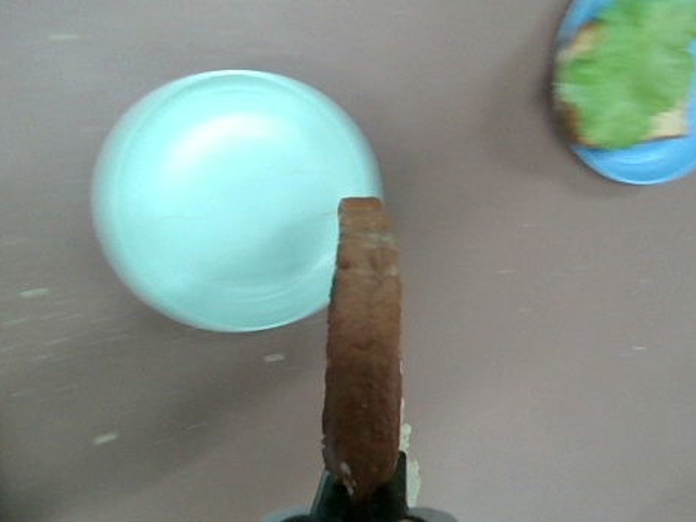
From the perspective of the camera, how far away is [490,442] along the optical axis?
575mm

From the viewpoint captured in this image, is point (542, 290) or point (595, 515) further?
point (595, 515)

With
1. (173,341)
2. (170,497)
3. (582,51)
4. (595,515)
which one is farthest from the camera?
(595,515)

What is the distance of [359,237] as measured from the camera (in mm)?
169

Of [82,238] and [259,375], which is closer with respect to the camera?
[82,238]

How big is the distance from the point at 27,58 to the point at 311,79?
197 millimetres

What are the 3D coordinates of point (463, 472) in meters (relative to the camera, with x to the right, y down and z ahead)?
(0.118, 0.216, 0.579)

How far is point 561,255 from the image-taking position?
20.92 inches

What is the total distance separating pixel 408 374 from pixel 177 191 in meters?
0.259

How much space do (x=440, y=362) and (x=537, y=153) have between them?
0.211 m

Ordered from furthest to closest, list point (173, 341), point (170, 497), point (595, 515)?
point (595, 515), point (170, 497), point (173, 341)

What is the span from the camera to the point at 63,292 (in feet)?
1.533

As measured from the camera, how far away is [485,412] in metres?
0.564

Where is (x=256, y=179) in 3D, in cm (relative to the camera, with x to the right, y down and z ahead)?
(-7.1, -6.4, 46.2)

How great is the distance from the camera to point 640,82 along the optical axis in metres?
0.441

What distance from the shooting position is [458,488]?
0.584 meters

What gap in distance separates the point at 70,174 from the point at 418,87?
274mm

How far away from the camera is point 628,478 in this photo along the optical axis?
620 millimetres

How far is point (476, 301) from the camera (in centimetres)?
52.9

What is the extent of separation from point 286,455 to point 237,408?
6.8 cm

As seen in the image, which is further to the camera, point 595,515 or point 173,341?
point 595,515

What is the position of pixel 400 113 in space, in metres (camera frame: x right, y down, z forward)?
(0.044, -0.120, 0.471)

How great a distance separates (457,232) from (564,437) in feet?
0.866
